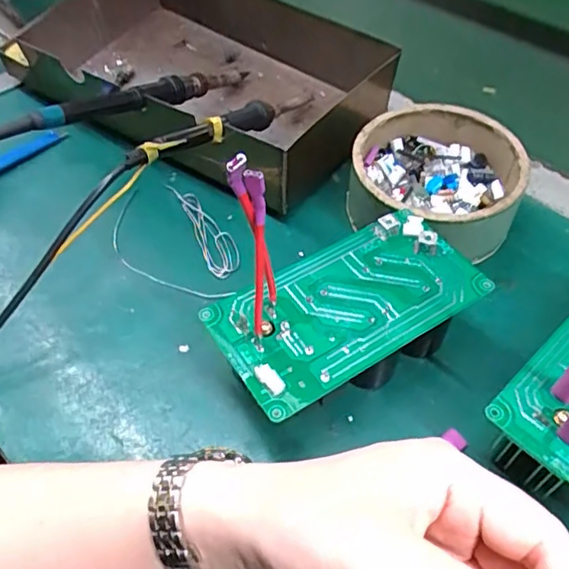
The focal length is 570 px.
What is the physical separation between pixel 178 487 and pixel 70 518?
0.054 metres

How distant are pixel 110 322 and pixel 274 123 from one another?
0.207m

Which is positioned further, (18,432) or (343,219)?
(343,219)

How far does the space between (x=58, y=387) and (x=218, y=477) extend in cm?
17.0

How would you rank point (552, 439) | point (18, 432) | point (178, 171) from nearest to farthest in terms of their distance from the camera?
1. point (552, 439)
2. point (18, 432)
3. point (178, 171)

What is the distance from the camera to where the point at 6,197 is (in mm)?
452

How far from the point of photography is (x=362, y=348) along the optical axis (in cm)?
30.2

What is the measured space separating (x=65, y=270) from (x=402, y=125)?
272mm

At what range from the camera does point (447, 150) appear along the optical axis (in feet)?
1.416

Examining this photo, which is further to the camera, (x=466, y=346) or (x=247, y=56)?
(x=247, y=56)

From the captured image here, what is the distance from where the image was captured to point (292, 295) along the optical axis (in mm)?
324

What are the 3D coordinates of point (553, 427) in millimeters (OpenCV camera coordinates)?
(130, 69, 274)

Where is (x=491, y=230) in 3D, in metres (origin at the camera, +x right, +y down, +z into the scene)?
(0.142, -0.037, 0.389)

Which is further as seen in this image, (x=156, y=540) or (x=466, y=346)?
(x=466, y=346)

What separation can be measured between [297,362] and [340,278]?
0.063 meters

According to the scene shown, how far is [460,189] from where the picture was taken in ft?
1.339

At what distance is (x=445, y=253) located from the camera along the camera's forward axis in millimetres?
343

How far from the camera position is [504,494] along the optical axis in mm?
191

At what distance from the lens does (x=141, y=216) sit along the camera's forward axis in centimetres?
45.0

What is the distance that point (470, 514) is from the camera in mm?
189

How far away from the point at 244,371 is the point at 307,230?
166mm

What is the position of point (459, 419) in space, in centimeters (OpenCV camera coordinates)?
(10.4, 8.0, 33.6)

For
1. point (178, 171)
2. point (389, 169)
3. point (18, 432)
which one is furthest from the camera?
point (178, 171)
